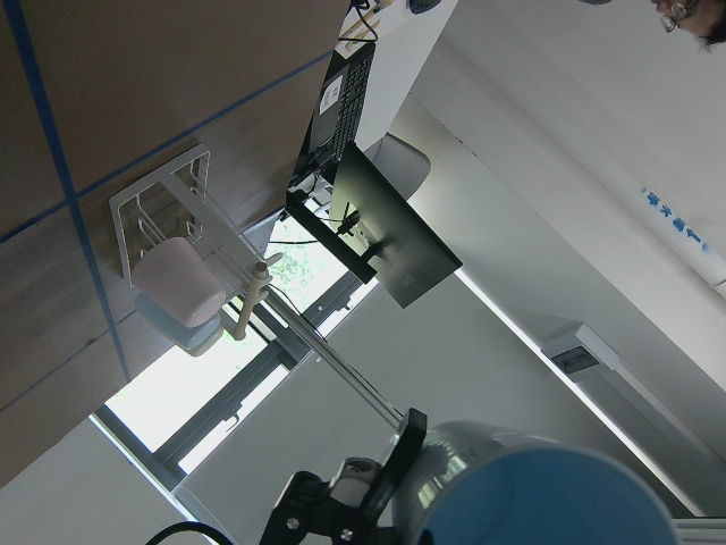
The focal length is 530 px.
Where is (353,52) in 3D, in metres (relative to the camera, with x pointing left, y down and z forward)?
(0.020, -0.446, 1.057)

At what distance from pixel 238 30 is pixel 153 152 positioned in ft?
0.522

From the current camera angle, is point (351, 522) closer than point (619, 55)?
Yes

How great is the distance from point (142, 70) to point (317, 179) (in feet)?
3.393

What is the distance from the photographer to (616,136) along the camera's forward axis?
2.576 m

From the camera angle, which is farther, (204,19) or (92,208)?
(92,208)

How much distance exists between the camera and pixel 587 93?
2.545 m

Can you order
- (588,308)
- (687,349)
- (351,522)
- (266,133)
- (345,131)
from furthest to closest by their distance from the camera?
(588,308) > (687,349) > (345,131) > (266,133) > (351,522)

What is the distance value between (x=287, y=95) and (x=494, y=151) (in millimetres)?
1765

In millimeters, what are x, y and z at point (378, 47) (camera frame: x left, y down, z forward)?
(-32, -491, 1134)

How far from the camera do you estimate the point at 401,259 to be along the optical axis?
115.5 centimetres

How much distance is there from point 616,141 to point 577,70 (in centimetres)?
39.5

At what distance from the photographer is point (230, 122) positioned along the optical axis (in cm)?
65.8

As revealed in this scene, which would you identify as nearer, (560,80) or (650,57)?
(650,57)

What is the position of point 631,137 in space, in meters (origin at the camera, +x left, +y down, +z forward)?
(-1.288, -0.662, 2.534)

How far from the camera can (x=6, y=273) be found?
1.732 ft

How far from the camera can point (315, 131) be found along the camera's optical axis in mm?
1026

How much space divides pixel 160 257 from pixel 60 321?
0.794 feet

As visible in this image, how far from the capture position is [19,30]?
342mm

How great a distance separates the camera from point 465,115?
2348mm

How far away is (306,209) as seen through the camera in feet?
3.990

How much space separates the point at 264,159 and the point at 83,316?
0.351 m

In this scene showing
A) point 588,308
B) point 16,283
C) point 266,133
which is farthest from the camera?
point 588,308
